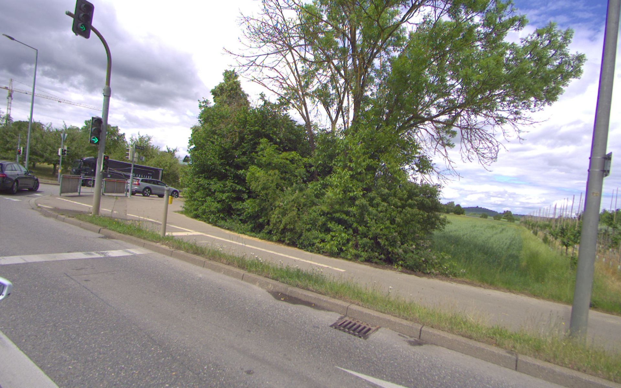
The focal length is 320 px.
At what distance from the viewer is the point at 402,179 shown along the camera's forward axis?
10728mm

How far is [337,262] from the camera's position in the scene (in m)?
9.84

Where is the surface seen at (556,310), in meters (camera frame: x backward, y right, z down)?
(-7.92, 6.07, 2.57)

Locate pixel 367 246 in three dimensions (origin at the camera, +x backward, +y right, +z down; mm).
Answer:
(-10743, 1862, 1430)

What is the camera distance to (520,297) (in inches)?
344

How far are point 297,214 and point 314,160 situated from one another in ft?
7.18

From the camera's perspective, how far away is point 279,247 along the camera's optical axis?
10915mm

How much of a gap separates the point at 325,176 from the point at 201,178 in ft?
19.0

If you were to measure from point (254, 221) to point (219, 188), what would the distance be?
2.09m

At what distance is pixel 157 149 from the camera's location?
54.0m

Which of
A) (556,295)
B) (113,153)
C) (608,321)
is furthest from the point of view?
(113,153)

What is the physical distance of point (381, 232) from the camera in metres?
10.3

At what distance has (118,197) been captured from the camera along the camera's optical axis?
826 inches

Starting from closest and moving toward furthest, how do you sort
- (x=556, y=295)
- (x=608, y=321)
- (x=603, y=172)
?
(x=603, y=172)
(x=608, y=321)
(x=556, y=295)

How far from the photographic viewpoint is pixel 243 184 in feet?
46.9

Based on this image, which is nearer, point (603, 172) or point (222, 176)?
point (603, 172)

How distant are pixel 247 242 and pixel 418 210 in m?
5.66

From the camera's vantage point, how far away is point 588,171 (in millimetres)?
4226

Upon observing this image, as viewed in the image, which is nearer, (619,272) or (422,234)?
(422,234)

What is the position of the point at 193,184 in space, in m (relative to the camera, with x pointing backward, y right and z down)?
(-15.65, -5.82, -0.87)

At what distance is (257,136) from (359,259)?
22.7ft

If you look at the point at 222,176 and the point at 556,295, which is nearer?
the point at 556,295

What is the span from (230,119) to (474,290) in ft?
39.0
